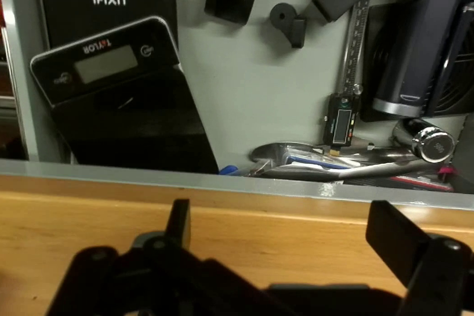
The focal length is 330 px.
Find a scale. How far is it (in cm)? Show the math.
Position in the image: (110, 77)
Edge pixels: (62, 135), (190, 91)
Apparent size = √((190 − 62)² + (135 − 91)²) = 135 px
True size ≈ 14.7 cm
Depth = focal length × true size ÷ apparent size = 330 × 14.7 ÷ 135 = 35.9 cm
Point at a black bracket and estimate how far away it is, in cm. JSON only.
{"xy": [289, 21], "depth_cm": 33.3}
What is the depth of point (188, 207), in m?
0.14
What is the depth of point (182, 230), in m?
0.13
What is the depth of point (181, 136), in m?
0.38
